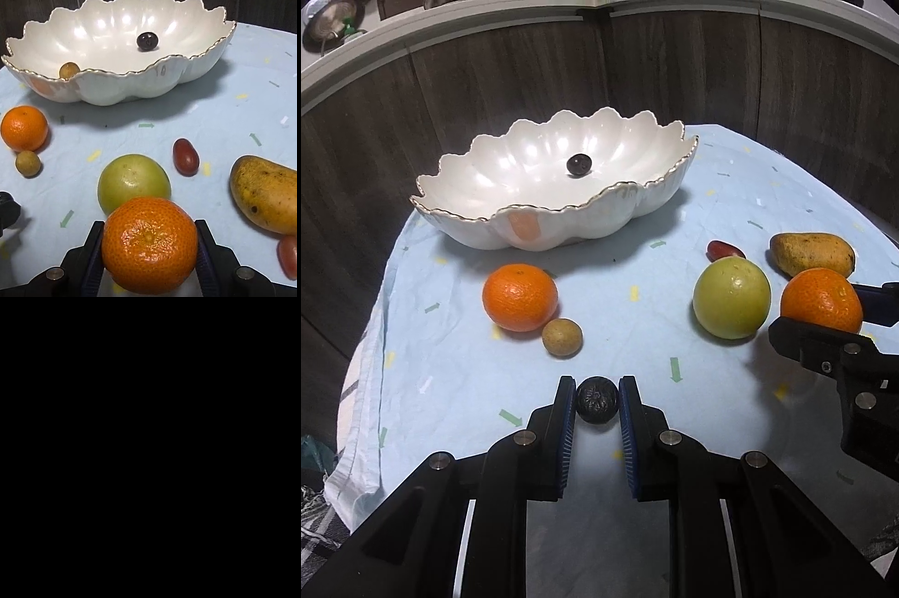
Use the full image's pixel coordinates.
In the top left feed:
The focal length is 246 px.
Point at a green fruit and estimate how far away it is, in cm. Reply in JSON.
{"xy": [133, 182], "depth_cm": 14.1}
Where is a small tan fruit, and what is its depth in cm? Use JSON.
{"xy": [68, 70], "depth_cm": 26.0}
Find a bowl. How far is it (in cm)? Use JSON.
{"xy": [105, 87], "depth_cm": 18.9}
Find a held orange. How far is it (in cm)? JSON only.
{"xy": [150, 244], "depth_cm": 9.2}
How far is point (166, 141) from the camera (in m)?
0.214
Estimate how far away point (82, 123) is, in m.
0.238
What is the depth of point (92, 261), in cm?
8.8
